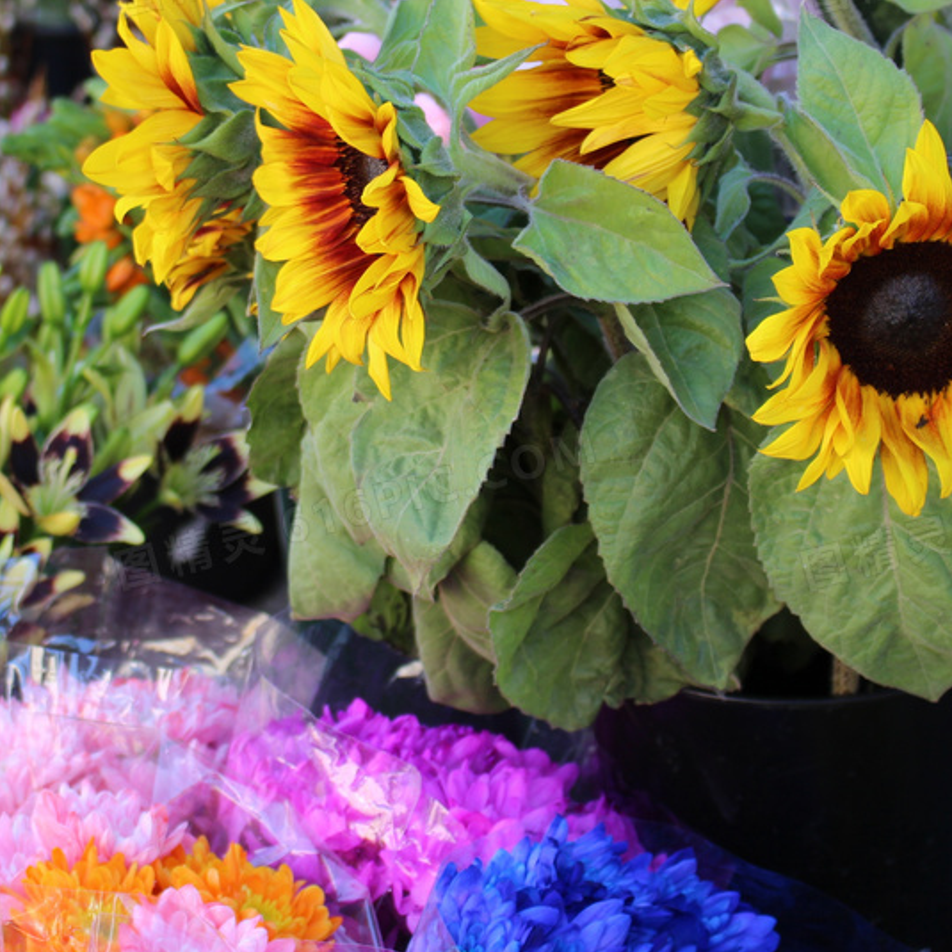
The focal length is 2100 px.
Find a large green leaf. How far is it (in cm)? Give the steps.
Location: (673, 524)
Edges: (618, 363), (734, 684)
Size in the image = √((734 - 618)² + (684 - 363)²) = 341 px
Actual size ≈ 14.5 cm
Depth = focal length · actual size / size in the image = 2100 · 14.5 / 341 = 89.3 cm
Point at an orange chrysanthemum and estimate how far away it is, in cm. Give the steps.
Location: (255, 894)
Edges: (162, 858), (337, 929)
Size in the image = √((337 - 162)² + (929 - 858)²) = 189 px
Actual size ≈ 7.7 cm
Depth = focal length · actual size / size in the image = 2100 · 7.7 / 189 = 85.6 cm
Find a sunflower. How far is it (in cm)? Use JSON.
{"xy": [338, 203], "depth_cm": 77.2}
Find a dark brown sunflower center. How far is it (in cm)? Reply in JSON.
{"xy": [908, 319], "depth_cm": 75.2}
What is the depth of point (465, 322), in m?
0.878
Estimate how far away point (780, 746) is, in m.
0.974
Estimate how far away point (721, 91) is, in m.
0.800
